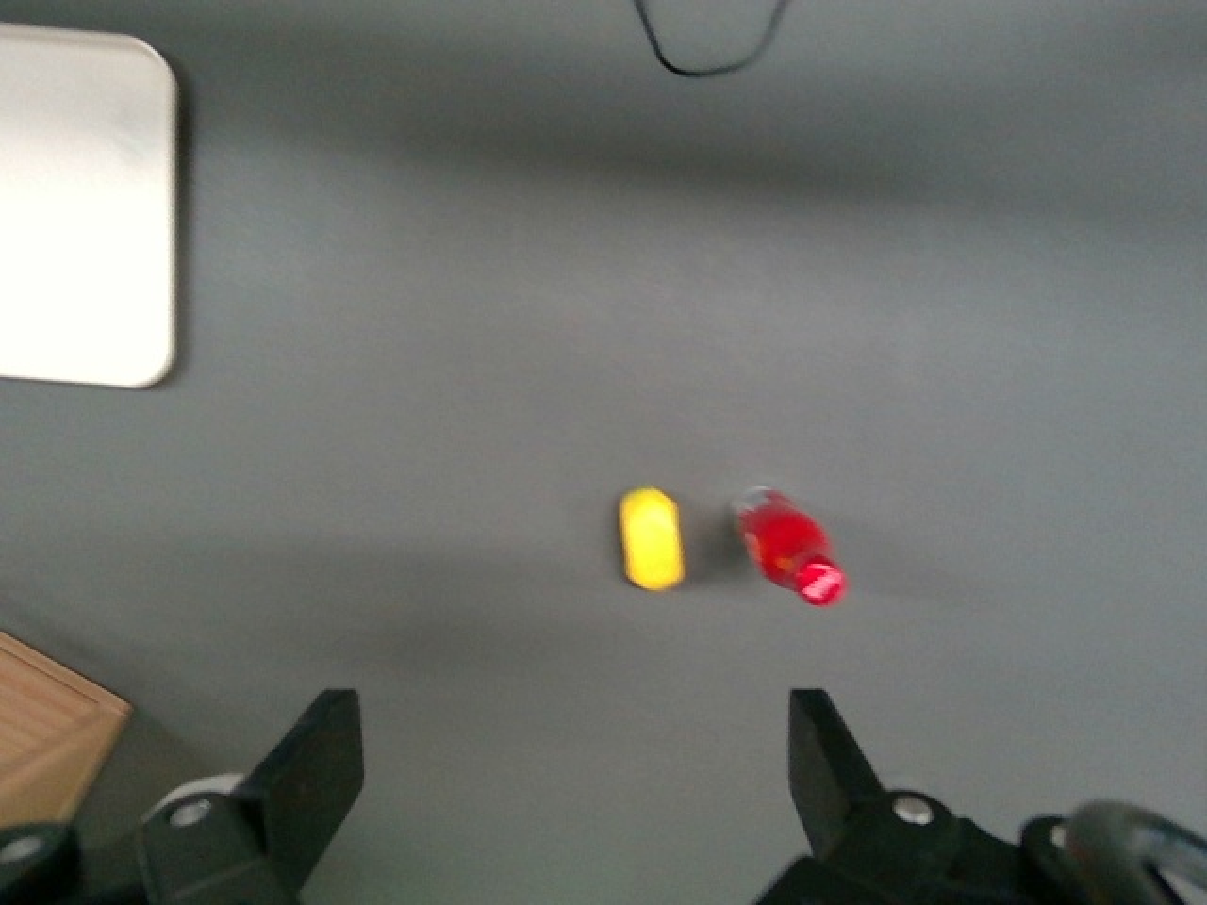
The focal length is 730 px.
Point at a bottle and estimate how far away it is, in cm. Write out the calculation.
Pixel: (785, 542)
Opposite edges: (757, 564), (822, 531)
Apparent span = √((822 - 757)² + (564 - 531)²) = 73 px
Real span ≈ 4.8 cm
Depth = focal length × real span / apparent span = 730 × 4.8 / 73 = 48.0 cm
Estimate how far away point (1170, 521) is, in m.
0.601
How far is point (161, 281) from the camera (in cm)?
57.4
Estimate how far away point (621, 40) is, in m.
0.555
